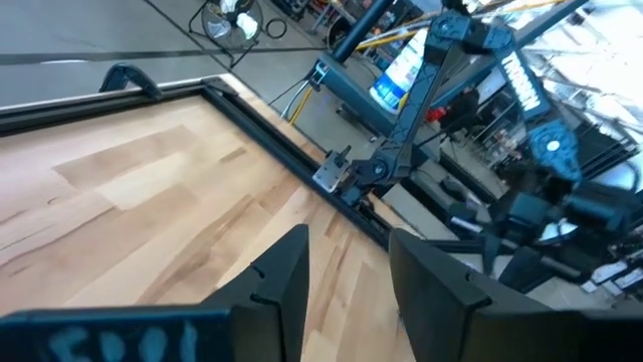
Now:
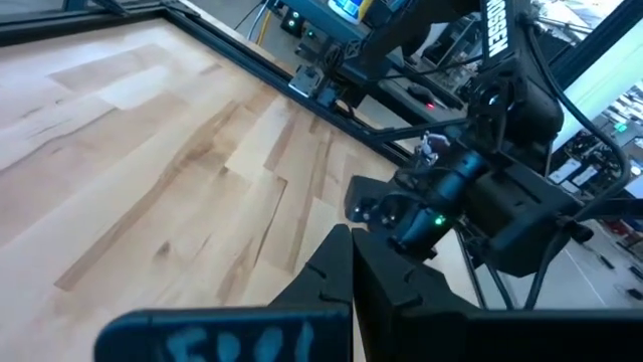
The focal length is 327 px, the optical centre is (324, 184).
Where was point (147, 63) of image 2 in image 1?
[166, 150]
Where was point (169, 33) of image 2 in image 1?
[201, 113]
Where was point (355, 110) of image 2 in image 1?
[380, 203]
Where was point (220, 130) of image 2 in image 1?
[223, 235]
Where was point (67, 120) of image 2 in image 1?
[51, 226]
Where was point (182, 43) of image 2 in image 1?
[211, 124]
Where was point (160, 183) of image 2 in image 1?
hidden
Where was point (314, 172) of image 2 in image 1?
[320, 292]
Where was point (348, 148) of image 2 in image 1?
[365, 256]
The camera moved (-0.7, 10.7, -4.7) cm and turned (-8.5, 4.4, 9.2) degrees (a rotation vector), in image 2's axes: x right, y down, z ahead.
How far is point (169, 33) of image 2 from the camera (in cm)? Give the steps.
Match in image 1: (201, 113)
Lens distortion: small
With the camera's turn undone = (201, 113) rotated by (8.5, -4.4, -9.2) degrees = (151, 82)
Parallax in y = 82 − 33 = 49 px
Pixels from centre = 82 − 184 = -102 px
Depth = (focal length × move down − pixels from centre × move ahead) ÷ parallax = (327 × 10.7 − (-102) × (-4.7)) ÷ 49 = (3498.9 − 479.4) ÷ 49 = 3019.5 ÷ 49 = 61.6 cm
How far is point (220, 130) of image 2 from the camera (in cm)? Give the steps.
Match in image 1: (223, 235)
Lens distortion: small
With the camera's turn undone = (223, 235) rotated by (8.5, -4.4, -9.2) degrees = (202, 205)
Parallax in y = 205 − 130 = 75 px
Pixels from centre = 205 − 184 = 21 px
Depth = (focal length × move down − pixels from centre × move ahead) ÷ parallax = (327 × 10.7 − 21 × (-4.7)) ÷ 75 = (3498.9 − (-98.7)) ÷ 75 = 3597.6 ÷ 75 = 48.0 cm
